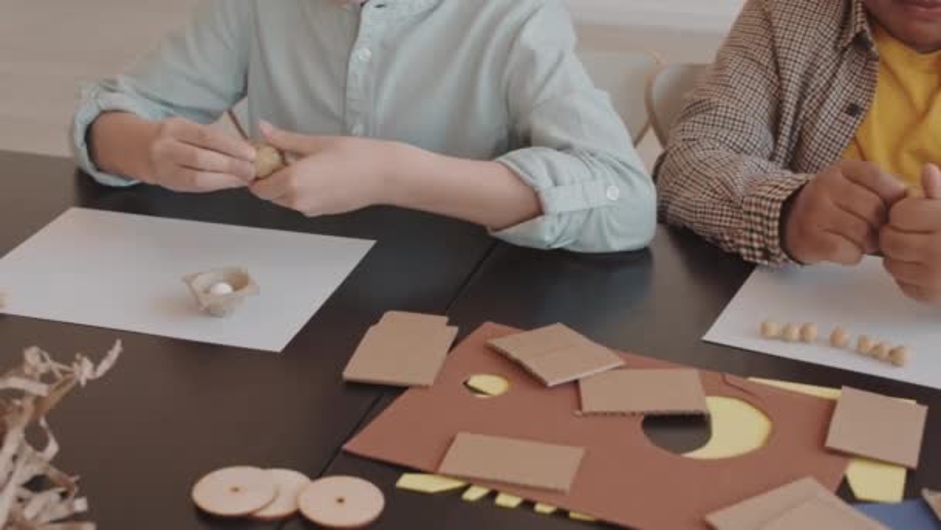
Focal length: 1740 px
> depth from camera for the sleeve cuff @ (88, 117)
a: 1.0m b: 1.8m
b
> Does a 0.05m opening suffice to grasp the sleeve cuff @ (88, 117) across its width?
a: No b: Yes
a
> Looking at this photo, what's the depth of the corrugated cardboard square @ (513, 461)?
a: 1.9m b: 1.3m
b
